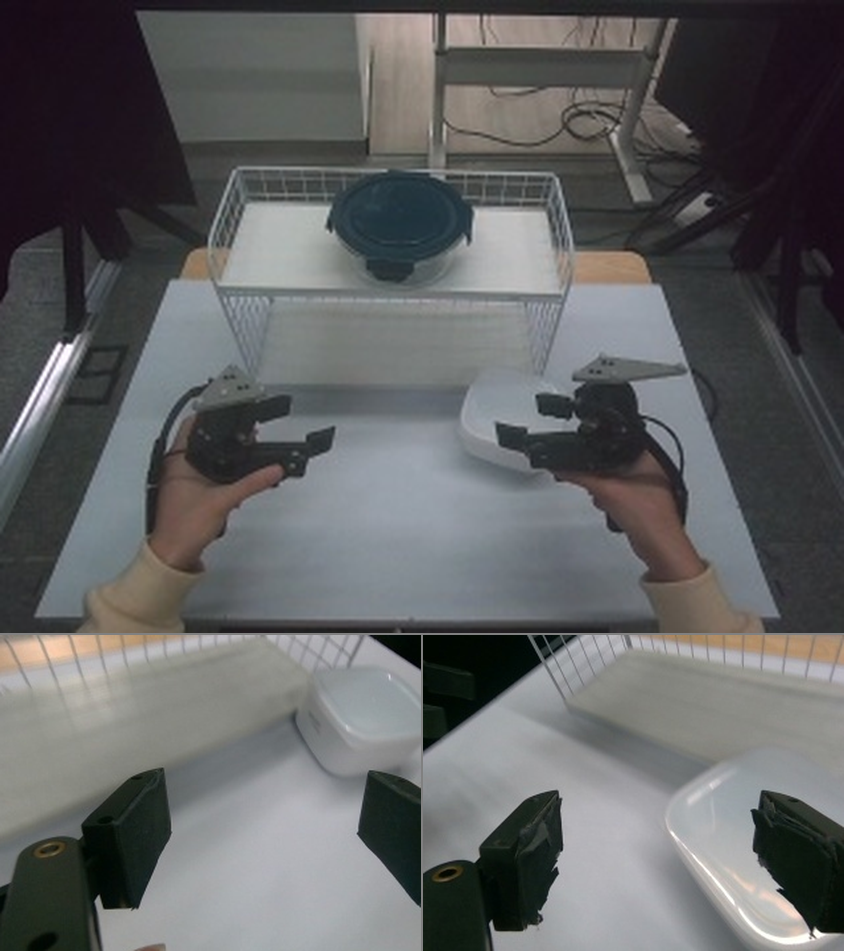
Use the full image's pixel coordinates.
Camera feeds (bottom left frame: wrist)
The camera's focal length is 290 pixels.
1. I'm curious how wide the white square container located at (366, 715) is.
13.5 centimetres
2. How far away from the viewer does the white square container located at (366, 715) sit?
27.5 centimetres
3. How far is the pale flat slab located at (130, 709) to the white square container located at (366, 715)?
23.4 centimetres
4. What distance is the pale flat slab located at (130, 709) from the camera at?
29.4 centimetres
